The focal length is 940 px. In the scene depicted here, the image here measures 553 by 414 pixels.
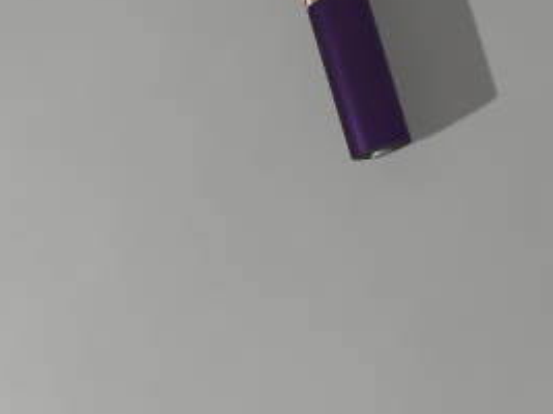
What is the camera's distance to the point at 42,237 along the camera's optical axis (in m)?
0.357

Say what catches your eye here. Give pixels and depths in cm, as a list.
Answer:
- battery (351,50): 30.6 cm

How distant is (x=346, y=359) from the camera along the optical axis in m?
0.323

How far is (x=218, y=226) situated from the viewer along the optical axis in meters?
0.338

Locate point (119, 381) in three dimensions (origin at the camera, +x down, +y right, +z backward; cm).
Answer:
(6.4, -5.7, -34.6)

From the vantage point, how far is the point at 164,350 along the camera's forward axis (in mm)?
342

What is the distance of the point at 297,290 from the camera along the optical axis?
12.95 inches

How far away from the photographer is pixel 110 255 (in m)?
0.349

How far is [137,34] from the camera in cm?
35.0

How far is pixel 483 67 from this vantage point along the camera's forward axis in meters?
0.314

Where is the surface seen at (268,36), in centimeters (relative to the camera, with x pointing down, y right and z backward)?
(-6.0, -0.3, -33.6)
